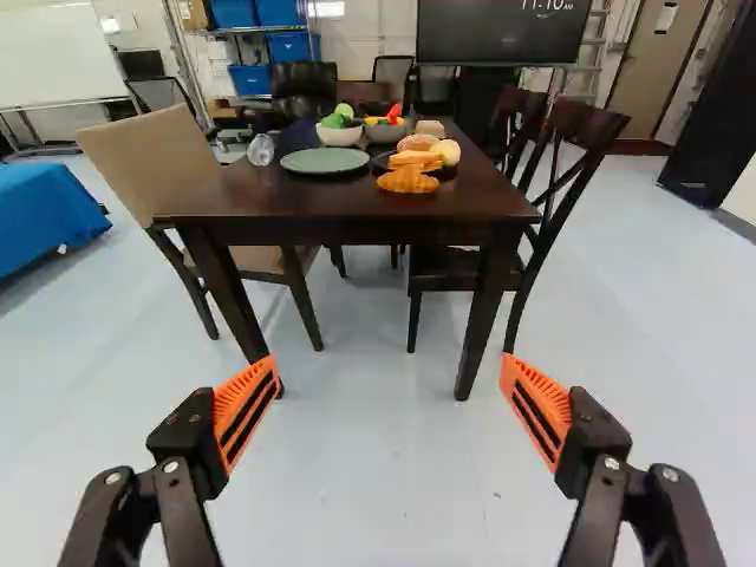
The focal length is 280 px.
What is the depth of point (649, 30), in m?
3.432
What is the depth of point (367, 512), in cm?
76.3
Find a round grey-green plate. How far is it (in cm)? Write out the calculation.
Pixel: (321, 160)
Edge pixels: (280, 161), (367, 161)
Size in pixels = 367 - 280 = 87 px
Physical size ~ 24.1 cm
Distance from the camera = focal length * physical size / size in pixels = 280 * 24.1 / 87 = 77.6 cm
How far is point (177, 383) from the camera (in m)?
1.061
